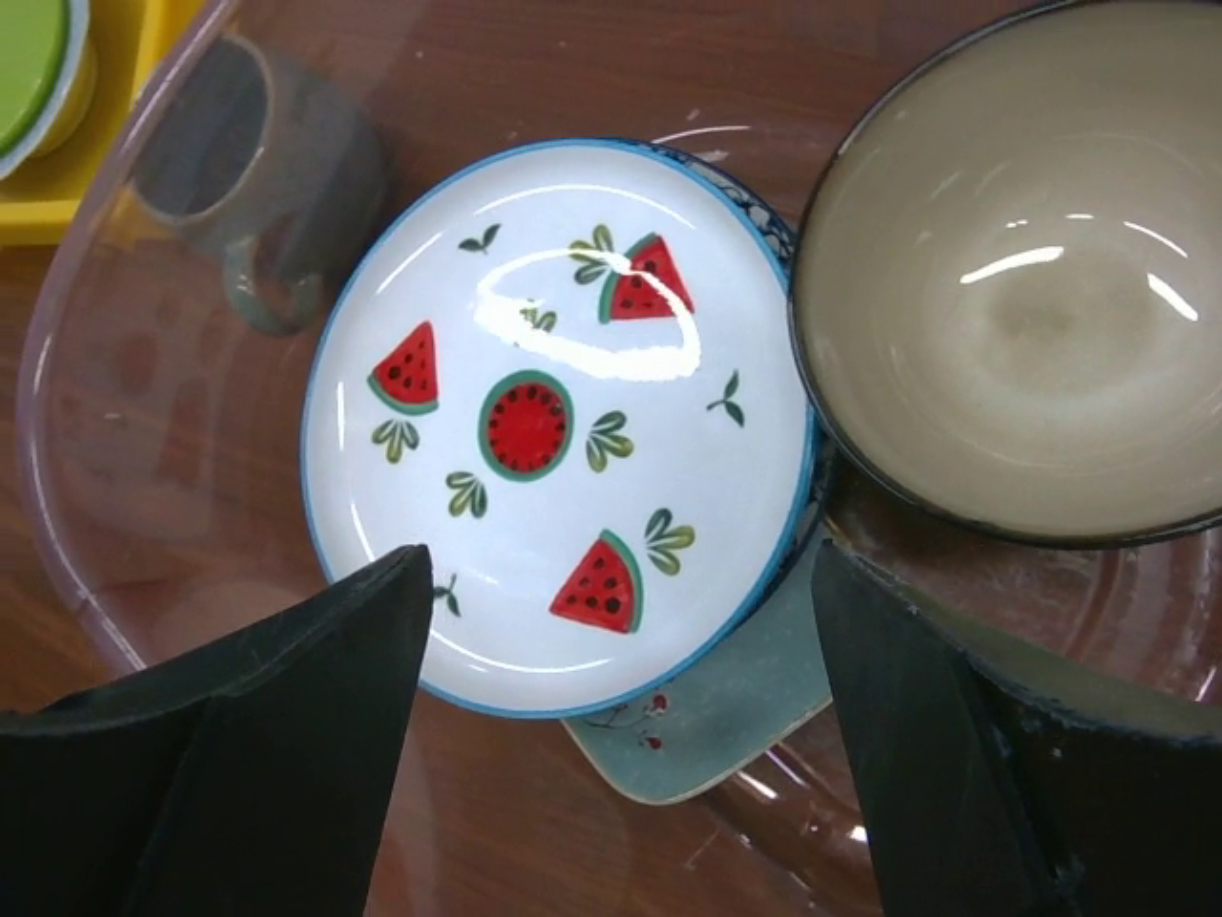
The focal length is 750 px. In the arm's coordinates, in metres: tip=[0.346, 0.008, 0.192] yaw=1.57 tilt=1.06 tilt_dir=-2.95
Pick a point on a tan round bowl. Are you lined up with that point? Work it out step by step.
Tan round bowl: pixel (1007, 285)
Spot straight below the gripper: (717, 571)
Offset right in the image: about 0.089 m
Offset up in the image: about 0.082 m
Image right, in the arm's axes = (cos(yaw), sin(yaw)) = (cos(1.57), sin(1.57)) = (0.001, 1.000)
Image up, in the arm's axes = (-sin(yaw), cos(yaw)) = (-1.000, 0.001)
Move = offset right * image right + offset up * image up = 0.089 * (0.001, 1.000) + 0.082 * (-1.000, 0.001) = (-0.082, 0.089) m
Target = tip + move = (0.346, 0.008) + (-0.082, 0.089) = (0.264, 0.097) m
Length of the move = sqrt((-0.082)^2 + 0.089^2) = 0.121 m
Lined up (within 0.02 m)? 0.121 >= 0.02, so no
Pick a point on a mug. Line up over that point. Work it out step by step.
Mug: pixel (260, 167)
Spot straight below the gripper: (717, 571)
Offset right in the image: about -0.159 m
Offset up in the image: about 0.147 m
Image right, in the arm's axes = (cos(yaw), sin(yaw)) = (cos(1.57), sin(1.57)) = (0.001, 1.000)
Image up, in the arm's axes = (-sin(yaw), cos(yaw)) = (-1.000, 0.001)
Move = offset right * image right + offset up * image up = -0.159 * (0.001, 1.000) + 0.147 * (-1.000, 0.001) = (-0.147, -0.159) m
Target = tip + move = (0.346, 0.008) + (-0.147, -0.159) = (0.199, -0.151) m
Length of the move = sqrt((-0.147)^2 + (-0.159)^2) = 0.217 m
Lined up already (within 0.02 m)? 0.217 >= 0.02, so no
